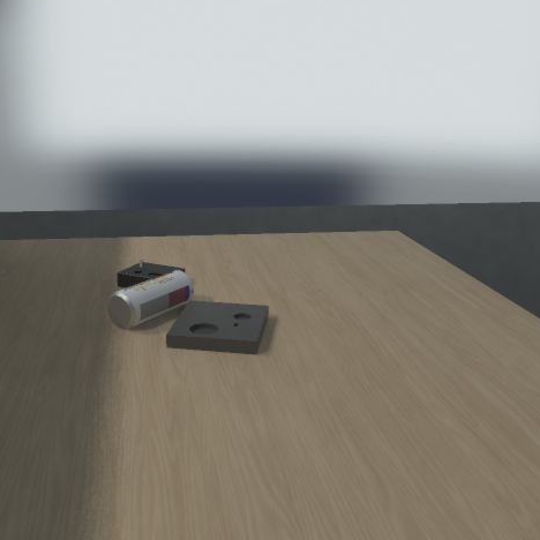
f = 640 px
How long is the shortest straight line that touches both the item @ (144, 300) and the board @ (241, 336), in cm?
0.9 centimetres
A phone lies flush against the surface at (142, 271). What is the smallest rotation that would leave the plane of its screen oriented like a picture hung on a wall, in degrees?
87 degrees
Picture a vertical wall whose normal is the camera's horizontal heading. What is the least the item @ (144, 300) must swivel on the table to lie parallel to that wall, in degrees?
58 degrees
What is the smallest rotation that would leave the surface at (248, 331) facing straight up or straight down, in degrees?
0 degrees
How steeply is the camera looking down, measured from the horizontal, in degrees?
17 degrees
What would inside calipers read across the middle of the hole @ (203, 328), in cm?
3.8 centimetres
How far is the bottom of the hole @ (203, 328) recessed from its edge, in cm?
0.7 centimetres
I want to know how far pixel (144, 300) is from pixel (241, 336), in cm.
15.3 centimetres
